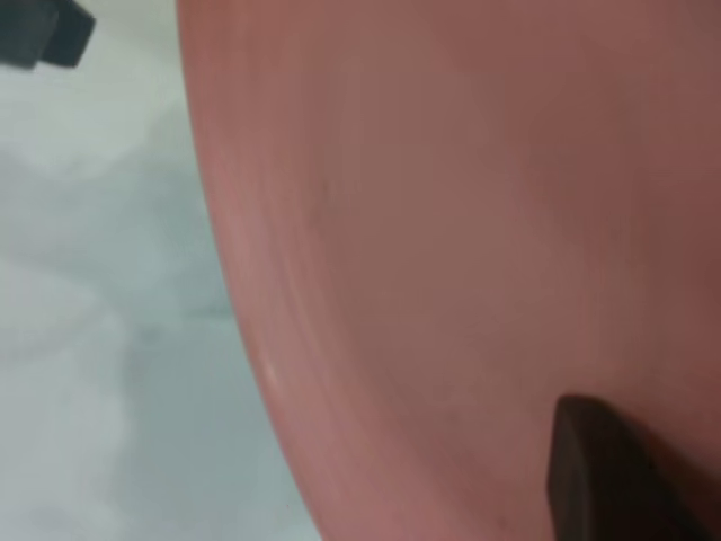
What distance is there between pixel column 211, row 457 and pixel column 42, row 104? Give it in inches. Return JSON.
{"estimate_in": 11.6}

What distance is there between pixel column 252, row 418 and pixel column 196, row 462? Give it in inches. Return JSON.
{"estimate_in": 1.4}

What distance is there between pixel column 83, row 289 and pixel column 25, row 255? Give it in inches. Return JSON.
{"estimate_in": 2.0}

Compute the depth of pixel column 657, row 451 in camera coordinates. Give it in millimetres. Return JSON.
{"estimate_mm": 116}

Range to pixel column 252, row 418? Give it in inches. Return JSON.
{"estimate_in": 14.5}

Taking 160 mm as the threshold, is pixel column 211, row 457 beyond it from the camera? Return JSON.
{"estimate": true}

